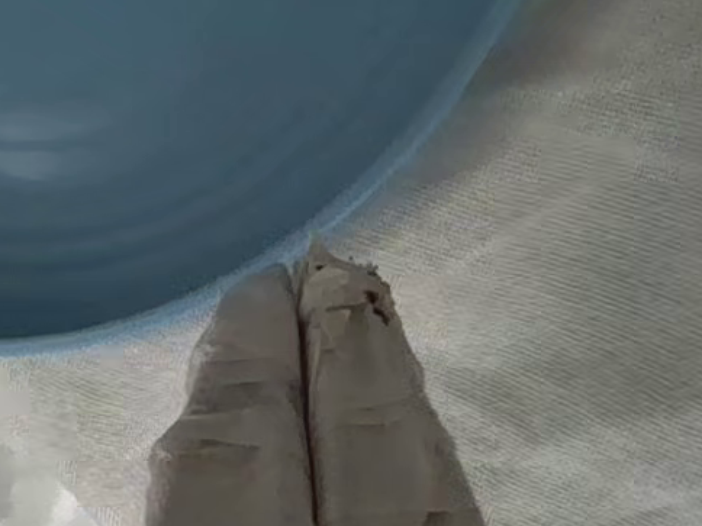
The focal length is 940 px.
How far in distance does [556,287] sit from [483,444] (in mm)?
27

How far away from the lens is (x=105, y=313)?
0.154 metres

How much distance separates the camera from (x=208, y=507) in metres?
0.092

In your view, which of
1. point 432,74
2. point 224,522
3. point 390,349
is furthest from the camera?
point 432,74

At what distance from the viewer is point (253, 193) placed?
0.157m

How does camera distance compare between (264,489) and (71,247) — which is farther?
(71,247)

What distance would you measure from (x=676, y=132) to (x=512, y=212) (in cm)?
2.6

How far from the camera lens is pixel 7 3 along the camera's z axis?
170mm

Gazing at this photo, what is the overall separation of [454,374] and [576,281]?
23mm

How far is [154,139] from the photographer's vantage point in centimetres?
16.4

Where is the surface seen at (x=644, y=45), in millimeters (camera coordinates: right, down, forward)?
(43, -32, 148)

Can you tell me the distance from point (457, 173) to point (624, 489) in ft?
0.181

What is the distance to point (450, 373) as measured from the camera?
0.153 metres

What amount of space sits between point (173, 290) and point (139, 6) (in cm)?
5.2

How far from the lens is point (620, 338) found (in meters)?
0.146

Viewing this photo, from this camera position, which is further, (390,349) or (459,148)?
(459,148)

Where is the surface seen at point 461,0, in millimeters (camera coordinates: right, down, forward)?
(16, -38, 144)

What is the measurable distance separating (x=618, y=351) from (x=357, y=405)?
0.189 ft

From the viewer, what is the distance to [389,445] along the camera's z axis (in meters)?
0.100

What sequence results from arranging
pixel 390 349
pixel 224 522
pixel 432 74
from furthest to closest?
pixel 432 74
pixel 390 349
pixel 224 522

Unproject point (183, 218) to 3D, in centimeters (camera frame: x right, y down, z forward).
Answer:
(-2.9, -0.8, 16.0)

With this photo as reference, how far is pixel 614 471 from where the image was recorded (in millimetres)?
145

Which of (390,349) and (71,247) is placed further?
(71,247)
